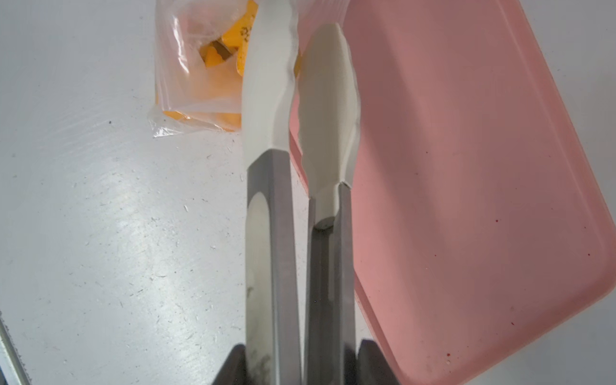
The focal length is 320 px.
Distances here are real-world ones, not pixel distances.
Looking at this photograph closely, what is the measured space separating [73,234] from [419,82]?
304 millimetres

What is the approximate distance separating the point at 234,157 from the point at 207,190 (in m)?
0.032

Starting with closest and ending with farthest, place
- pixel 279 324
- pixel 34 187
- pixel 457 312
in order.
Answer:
pixel 279 324, pixel 34 187, pixel 457 312

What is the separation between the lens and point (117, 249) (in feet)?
0.783

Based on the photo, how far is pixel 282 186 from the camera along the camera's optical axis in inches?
3.34

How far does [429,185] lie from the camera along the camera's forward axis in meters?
0.281

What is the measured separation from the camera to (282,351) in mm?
74

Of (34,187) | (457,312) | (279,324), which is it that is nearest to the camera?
(279,324)

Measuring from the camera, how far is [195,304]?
0.249 metres

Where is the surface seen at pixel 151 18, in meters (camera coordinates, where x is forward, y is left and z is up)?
(0.241, 0.127, 0.131)

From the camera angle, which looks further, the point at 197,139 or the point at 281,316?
the point at 197,139

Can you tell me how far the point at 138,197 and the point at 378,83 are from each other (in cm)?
21.5

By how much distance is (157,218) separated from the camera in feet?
0.800

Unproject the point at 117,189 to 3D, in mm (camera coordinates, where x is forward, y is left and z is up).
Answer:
(238, 150, 2)

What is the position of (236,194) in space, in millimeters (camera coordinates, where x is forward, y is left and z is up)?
(254, 59, -1)

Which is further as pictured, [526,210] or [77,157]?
[526,210]

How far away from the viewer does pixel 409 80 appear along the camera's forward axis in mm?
278

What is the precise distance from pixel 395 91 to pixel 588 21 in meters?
0.194

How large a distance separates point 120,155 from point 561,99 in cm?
37.5

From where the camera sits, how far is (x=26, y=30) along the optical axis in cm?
22.3

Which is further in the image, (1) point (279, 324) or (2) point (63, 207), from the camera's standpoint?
(2) point (63, 207)

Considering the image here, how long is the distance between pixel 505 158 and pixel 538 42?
0.104m

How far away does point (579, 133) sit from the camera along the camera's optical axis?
12.09 inches
